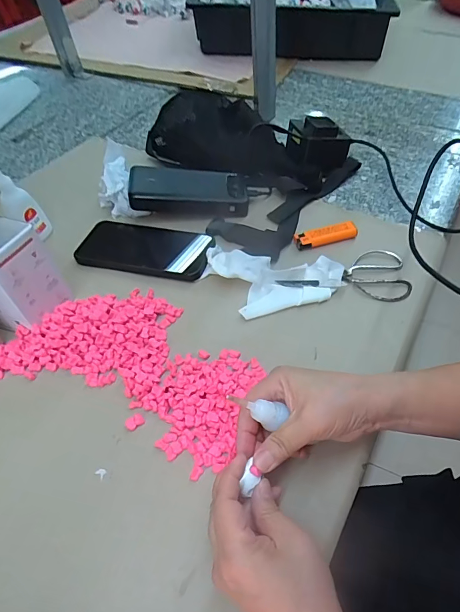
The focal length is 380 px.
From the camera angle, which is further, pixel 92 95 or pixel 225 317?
pixel 92 95

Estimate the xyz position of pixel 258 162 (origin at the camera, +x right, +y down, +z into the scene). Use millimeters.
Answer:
(49, -199, 599)

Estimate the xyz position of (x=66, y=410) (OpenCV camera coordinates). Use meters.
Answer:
(-0.152, 0.106, 0.375)

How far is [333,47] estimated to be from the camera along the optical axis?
93.8cm

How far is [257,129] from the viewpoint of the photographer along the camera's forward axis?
23.49 inches

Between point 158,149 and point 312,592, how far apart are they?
67.1 cm

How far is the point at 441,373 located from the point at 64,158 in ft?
2.216

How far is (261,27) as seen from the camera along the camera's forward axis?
680mm

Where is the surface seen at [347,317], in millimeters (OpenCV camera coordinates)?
(135, 18, 417)

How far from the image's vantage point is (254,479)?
25.8cm

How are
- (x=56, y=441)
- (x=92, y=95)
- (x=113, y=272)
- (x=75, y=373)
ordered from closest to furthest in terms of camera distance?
(x=56, y=441) < (x=75, y=373) < (x=113, y=272) < (x=92, y=95)

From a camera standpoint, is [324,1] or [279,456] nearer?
[279,456]

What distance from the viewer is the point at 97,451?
0.340 metres

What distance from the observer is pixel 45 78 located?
0.983 m

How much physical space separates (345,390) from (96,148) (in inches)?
25.55

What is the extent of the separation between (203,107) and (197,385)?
516 mm

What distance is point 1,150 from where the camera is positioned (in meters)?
0.757

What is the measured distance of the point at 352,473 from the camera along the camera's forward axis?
0.297 meters

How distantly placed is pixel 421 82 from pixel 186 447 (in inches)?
49.06

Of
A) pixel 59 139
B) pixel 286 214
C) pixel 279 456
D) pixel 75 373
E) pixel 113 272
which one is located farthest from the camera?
pixel 59 139

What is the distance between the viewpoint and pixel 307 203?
1.887ft

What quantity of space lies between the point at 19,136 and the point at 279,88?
506mm

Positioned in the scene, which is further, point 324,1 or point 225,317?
point 324,1
